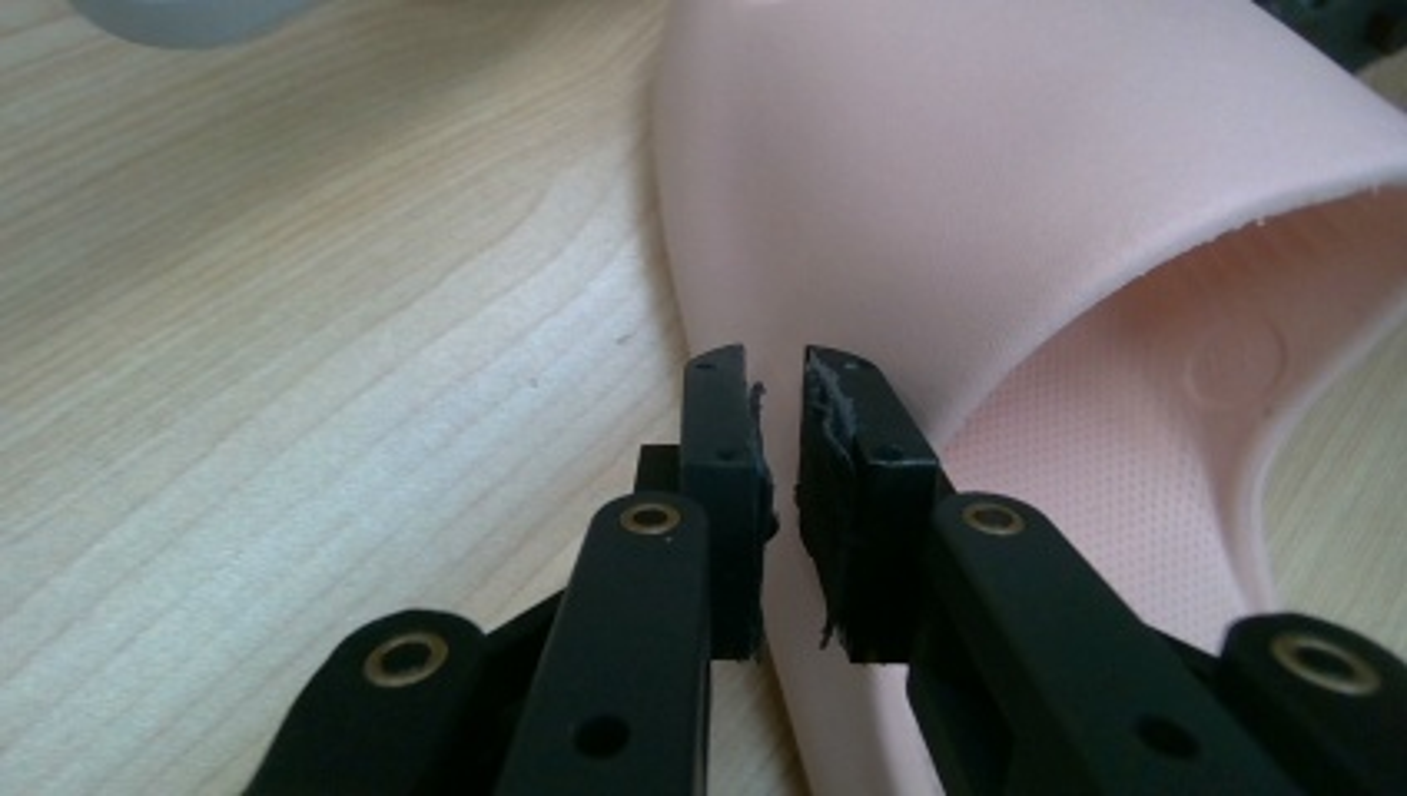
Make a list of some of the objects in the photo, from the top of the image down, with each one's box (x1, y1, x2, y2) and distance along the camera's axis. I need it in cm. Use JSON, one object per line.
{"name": "pink slipper", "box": [654, 0, 1407, 796], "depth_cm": 8.8}
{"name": "black plastic part", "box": [677, 345, 777, 660], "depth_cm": 8.6}
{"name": "black plastic part", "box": [796, 348, 952, 663], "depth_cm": 8.4}
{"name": "black plastic part", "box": [498, 494, 710, 796], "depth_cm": 6.0}
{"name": "black plastic part", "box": [909, 494, 1297, 796], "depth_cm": 6.0}
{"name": "black plastic part", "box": [249, 597, 557, 796], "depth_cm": 6.2}
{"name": "black plastic part", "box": [1215, 614, 1407, 796], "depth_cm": 5.9}

